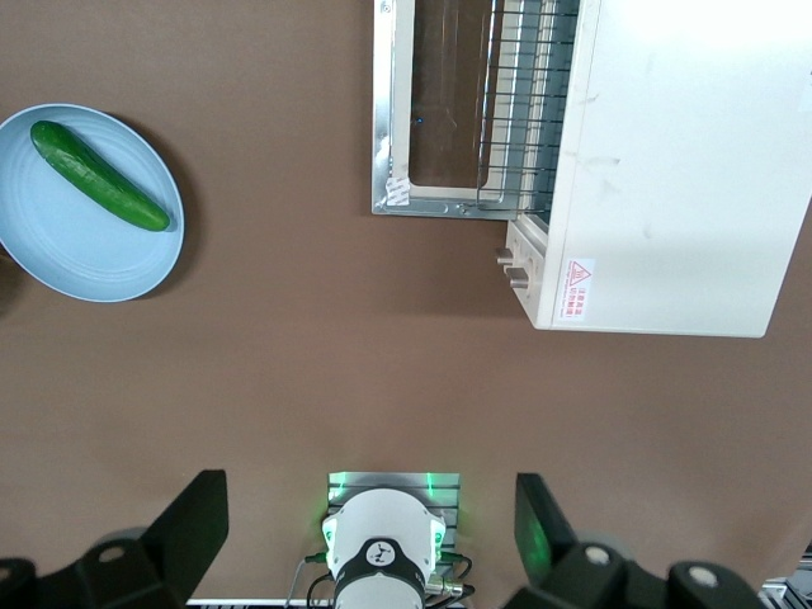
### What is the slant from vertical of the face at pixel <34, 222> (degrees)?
76°

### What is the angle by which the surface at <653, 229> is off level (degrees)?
1°

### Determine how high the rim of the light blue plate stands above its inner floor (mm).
18 mm

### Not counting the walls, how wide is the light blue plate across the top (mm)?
212 mm

